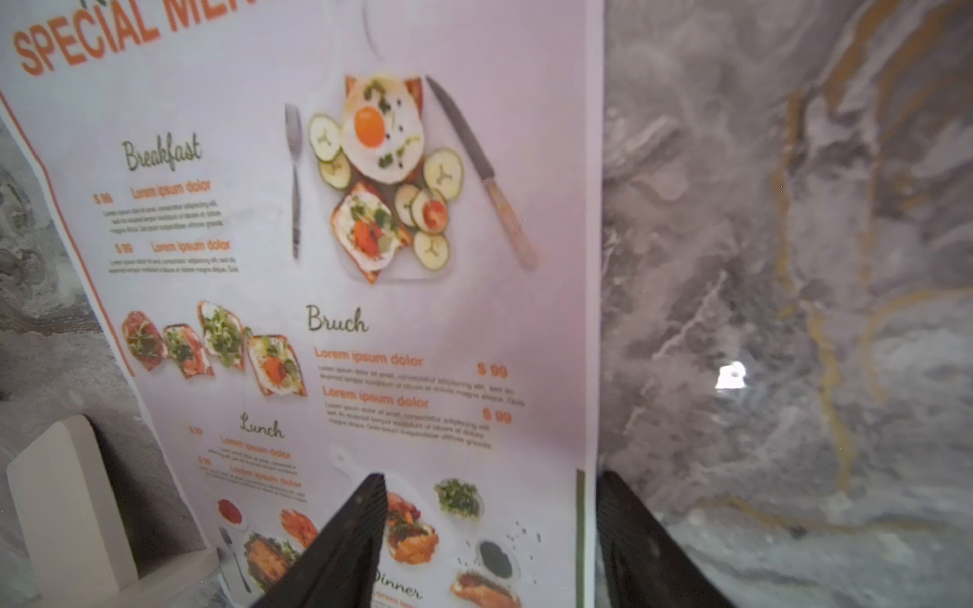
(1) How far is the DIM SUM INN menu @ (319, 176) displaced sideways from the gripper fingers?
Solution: left 47 mm
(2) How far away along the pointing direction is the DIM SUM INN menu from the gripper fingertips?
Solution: 36 mm
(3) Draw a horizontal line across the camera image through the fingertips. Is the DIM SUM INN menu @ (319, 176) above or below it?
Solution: above
